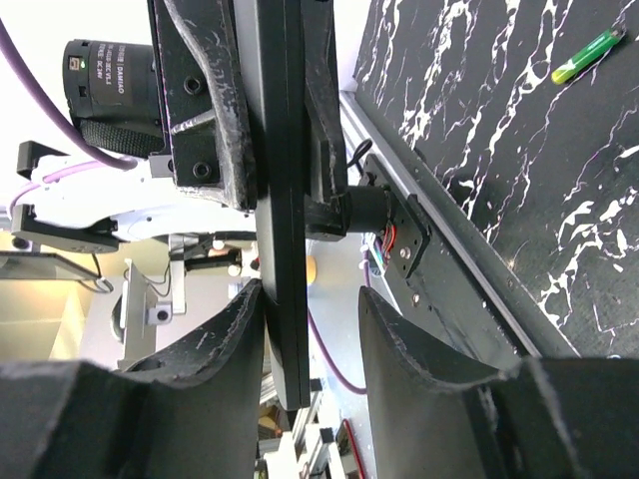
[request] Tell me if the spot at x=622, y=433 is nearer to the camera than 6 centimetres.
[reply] yes
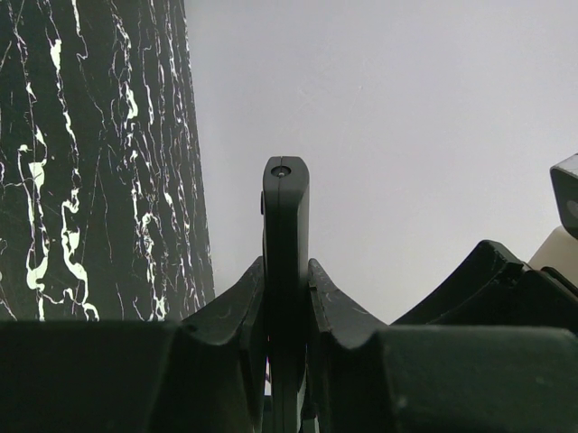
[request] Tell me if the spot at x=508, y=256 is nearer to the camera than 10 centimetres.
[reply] no
